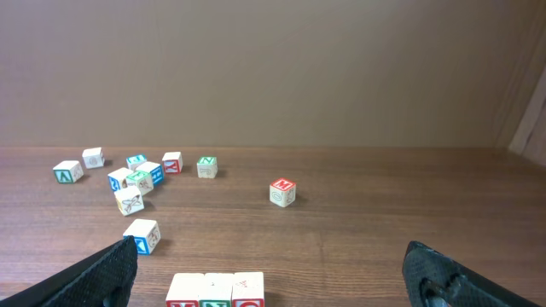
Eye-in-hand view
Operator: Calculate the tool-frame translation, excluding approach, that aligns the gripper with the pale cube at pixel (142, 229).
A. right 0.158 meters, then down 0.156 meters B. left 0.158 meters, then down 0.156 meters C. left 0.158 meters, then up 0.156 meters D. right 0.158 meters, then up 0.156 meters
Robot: B
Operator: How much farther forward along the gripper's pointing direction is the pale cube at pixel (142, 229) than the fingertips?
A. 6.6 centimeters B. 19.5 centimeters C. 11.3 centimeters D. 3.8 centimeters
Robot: B
